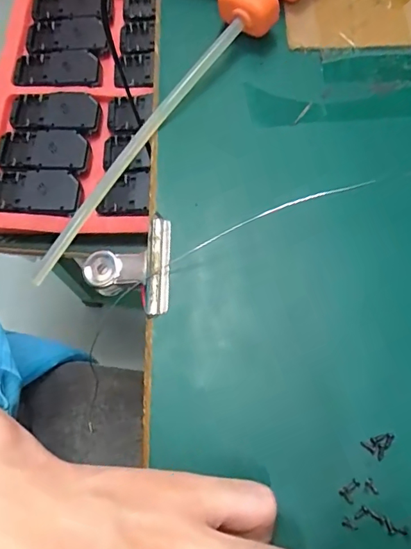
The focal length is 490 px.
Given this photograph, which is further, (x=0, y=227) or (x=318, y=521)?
(x=0, y=227)

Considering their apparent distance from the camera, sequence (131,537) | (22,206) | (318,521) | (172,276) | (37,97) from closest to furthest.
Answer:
(131,537) → (318,521) → (172,276) → (22,206) → (37,97)

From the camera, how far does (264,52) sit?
0.287m

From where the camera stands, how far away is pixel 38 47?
66.6 cm

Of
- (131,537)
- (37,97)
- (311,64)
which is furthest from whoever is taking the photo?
(37,97)

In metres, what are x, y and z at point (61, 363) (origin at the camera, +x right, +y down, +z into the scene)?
(-0.120, 0.074, 0.417)

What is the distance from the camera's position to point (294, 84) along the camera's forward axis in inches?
10.91

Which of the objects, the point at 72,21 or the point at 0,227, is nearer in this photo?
the point at 0,227

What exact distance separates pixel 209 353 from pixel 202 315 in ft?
0.061

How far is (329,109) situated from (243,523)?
215mm

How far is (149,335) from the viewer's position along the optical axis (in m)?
0.236

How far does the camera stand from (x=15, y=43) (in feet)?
2.229

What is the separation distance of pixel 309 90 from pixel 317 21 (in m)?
0.052

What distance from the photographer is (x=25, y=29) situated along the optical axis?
2.235 feet

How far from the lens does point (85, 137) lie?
23.88 inches

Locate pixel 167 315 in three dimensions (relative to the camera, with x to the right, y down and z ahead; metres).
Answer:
(-0.019, 0.020, 0.242)

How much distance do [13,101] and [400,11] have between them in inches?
20.33

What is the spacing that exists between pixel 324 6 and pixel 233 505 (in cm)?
28.3

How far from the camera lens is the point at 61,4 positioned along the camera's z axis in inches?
26.52

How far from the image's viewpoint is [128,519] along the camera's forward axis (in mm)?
175

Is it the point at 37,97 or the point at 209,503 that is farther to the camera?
the point at 37,97

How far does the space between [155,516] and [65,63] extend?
24.10 inches

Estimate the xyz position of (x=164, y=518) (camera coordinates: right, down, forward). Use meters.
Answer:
(-0.014, 0.085, 0.177)
